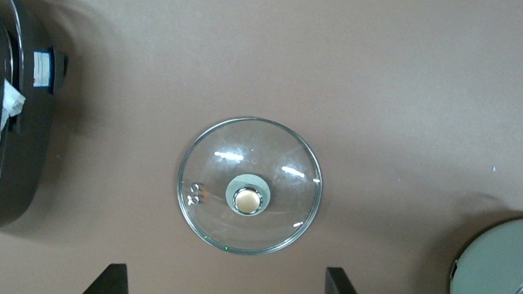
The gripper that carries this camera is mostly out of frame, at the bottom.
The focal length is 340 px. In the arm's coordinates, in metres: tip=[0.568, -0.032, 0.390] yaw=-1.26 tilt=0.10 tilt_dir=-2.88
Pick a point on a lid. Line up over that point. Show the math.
Lid: at (250, 185)
Going straight down, the gripper lands at: (243, 151)
Gap right in the picture ≈ 0.011 m
Gap up in the picture ≈ -0.048 m
Picture right, in the arm's axes = (cos(yaw), sin(yaw)) = (cos(-1.26), sin(-1.26)) = (0.306, -0.952)
Picture up, in the arm's axes = (-sin(yaw), cos(yaw)) = (0.952, 0.306)
Move = gap right * picture right + gap up * picture up = 0.011 * (0.306, -0.952) + (-0.048) * (0.952, 0.306) = (-0.042, -0.025) m
New position = tip + move = (0.568, -0.032) + (-0.042, -0.025) = (0.526, -0.057) m
Distance to move = sqrt((-0.042)^2 + (-0.025)^2) = 0.049 m
Lined up to begin with (within 0.02 m)? 0.049 >= 0.02, so no
